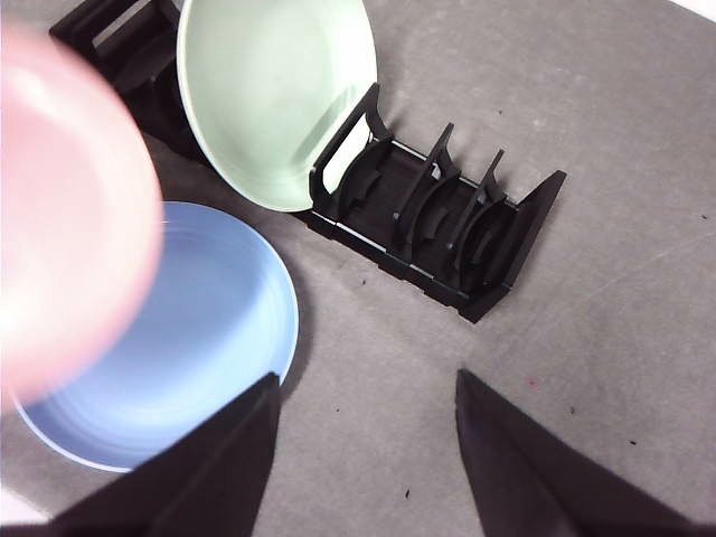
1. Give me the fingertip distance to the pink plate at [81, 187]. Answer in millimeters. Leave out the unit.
226
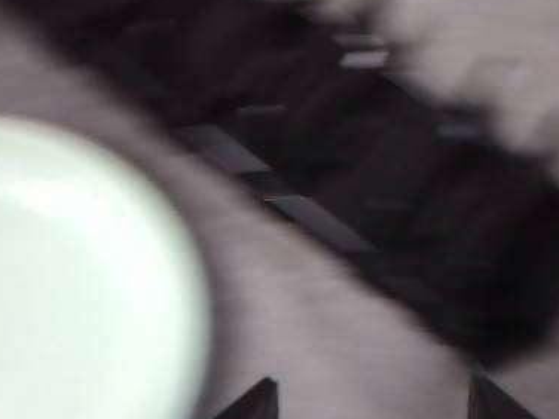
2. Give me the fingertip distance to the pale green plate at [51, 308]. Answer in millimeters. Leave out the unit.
242
